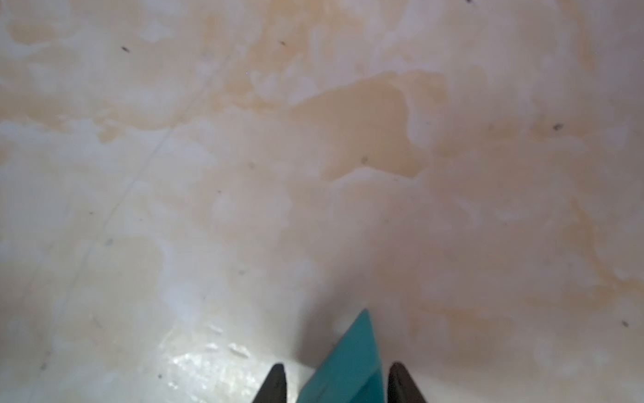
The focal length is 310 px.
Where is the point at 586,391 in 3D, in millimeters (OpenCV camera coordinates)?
(91, 61, 104)

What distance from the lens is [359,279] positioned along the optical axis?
102 millimetres

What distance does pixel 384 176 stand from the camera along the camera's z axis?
9.9 centimetres

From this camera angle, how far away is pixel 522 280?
101 mm

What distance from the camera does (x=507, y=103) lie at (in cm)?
9.6

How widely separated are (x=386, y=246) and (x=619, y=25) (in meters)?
0.092

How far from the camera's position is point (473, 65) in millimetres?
95

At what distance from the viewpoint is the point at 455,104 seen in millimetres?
96

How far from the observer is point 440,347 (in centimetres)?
10.4

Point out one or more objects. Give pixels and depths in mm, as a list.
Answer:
- teal triangular block (342, 399): 80 mm

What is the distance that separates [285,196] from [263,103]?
28 mm

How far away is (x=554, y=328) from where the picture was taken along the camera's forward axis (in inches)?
4.02

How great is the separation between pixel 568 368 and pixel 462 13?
113 millimetres

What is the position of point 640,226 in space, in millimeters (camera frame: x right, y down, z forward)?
(102, 8, 98)

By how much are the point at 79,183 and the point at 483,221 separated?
0.430 feet
